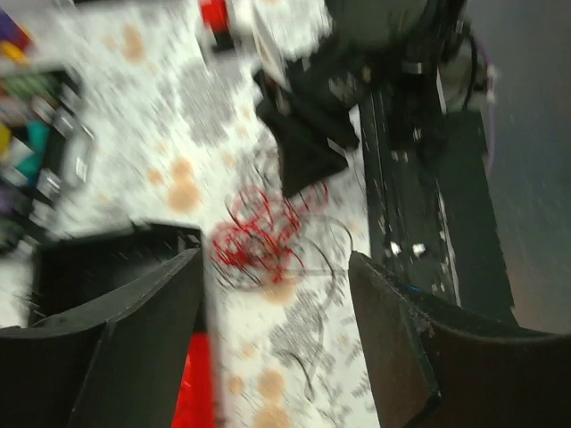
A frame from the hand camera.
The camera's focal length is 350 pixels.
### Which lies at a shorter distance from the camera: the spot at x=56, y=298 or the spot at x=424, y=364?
the spot at x=424, y=364

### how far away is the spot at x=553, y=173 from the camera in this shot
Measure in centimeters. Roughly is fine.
approx. 40 cm

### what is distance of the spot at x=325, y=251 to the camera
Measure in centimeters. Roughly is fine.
approx. 41 cm

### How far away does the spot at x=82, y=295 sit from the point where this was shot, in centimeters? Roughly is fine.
approx. 43 cm

